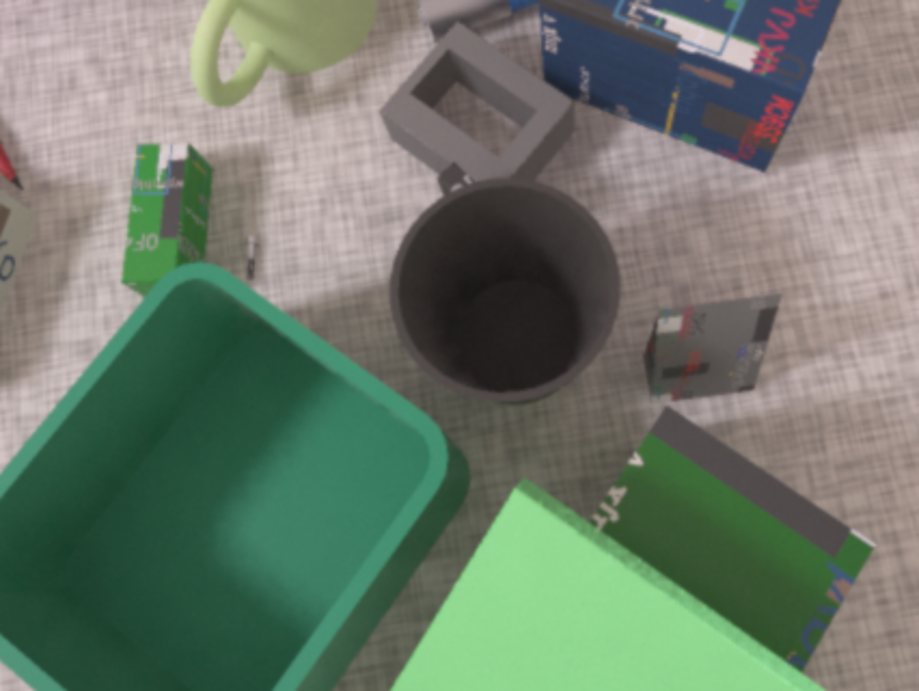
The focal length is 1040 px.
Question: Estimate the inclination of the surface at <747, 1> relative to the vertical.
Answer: 90 deg

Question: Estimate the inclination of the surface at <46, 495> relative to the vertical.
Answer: 0 deg

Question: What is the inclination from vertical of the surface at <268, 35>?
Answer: 0 deg

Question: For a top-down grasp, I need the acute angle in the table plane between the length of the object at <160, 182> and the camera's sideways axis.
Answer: 89 deg

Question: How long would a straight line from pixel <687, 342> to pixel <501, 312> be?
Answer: 3.4 inches

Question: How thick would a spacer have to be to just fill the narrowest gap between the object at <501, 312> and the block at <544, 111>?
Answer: 0.8 inches

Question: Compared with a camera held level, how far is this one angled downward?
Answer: 77 deg

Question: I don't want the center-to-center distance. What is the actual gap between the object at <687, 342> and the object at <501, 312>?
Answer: 0.5 inches

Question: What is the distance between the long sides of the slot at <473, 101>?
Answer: 1.0 inches

